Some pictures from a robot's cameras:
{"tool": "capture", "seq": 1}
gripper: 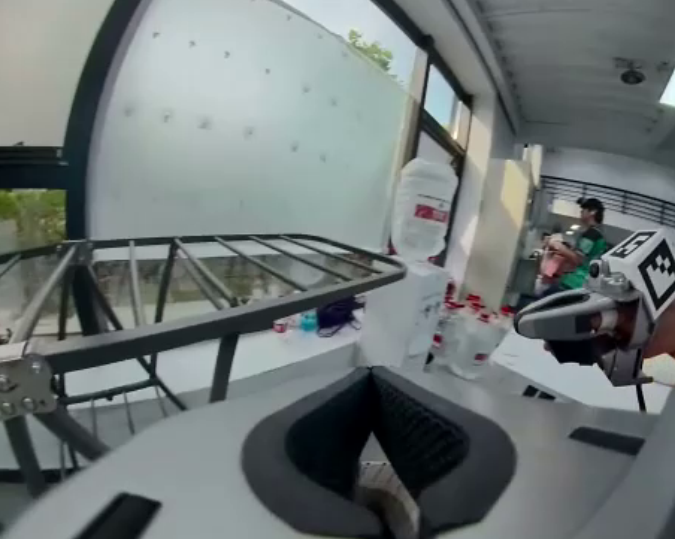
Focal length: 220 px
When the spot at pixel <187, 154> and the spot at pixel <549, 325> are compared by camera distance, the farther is the spot at pixel <187, 154>.
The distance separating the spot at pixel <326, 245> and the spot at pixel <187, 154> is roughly 32.8 in.
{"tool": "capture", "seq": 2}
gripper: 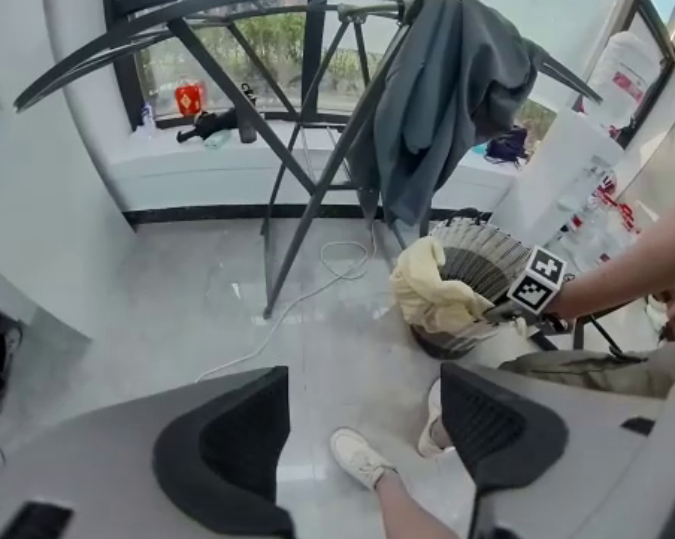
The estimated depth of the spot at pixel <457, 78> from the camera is 8.9 in.
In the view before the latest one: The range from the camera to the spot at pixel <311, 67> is 35.3 in.
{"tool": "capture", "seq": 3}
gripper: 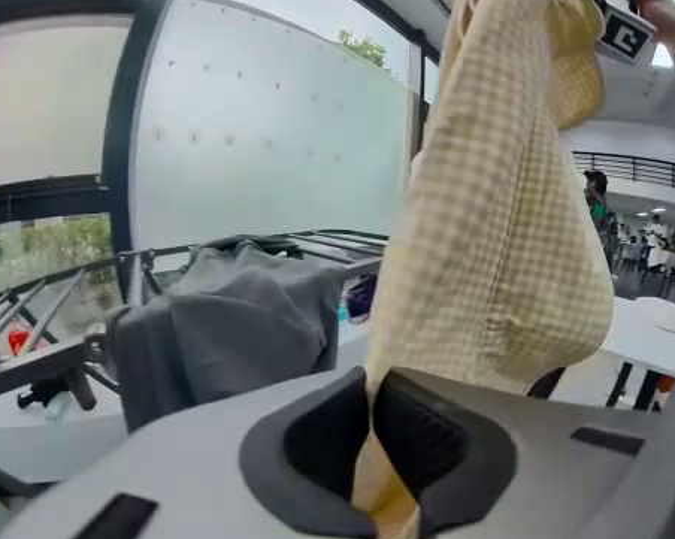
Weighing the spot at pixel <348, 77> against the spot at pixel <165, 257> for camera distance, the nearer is the spot at pixel <165, 257>.
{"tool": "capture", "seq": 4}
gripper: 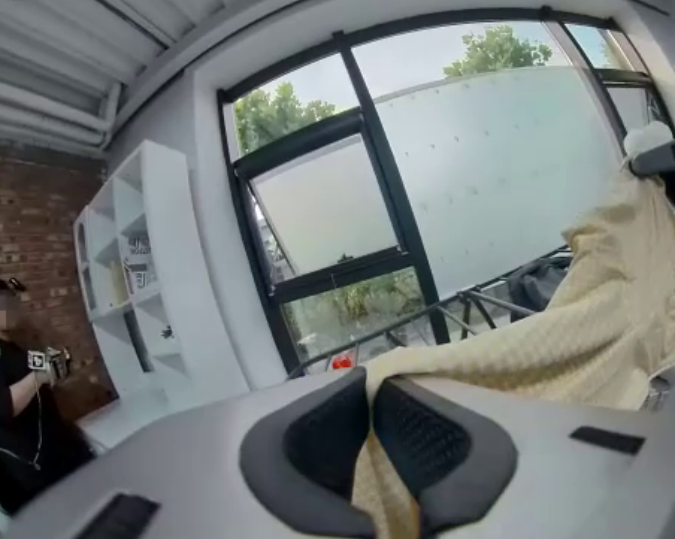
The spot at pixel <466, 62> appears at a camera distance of 37.3 in.
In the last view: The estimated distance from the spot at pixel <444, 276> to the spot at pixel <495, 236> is 14.4 in.
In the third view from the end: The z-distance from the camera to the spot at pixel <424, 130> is 11.3 in.
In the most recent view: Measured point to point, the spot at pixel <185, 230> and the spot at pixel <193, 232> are 1.7 in apart.
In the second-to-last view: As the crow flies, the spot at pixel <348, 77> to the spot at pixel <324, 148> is 19.7 in.
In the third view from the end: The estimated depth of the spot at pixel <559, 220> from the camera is 34.4 in.
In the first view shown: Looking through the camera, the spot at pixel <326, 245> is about 52.2 in away.
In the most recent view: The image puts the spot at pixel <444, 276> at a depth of 45.0 in.
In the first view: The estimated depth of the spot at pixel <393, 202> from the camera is 61.0 in.
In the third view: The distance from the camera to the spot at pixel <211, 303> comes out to 7.5 in.
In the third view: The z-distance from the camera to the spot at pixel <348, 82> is 43.3 in.
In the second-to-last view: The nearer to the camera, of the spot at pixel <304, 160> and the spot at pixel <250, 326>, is the spot at pixel <250, 326>.
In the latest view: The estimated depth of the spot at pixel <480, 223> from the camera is 41.8 in.
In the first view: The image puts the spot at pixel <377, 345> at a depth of 42.2 in.
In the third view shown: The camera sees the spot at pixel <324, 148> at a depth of 44.8 in.
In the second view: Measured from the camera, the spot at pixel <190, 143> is 32.8 in away.
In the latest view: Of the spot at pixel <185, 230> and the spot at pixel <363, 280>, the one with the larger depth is the spot at pixel <363, 280>.
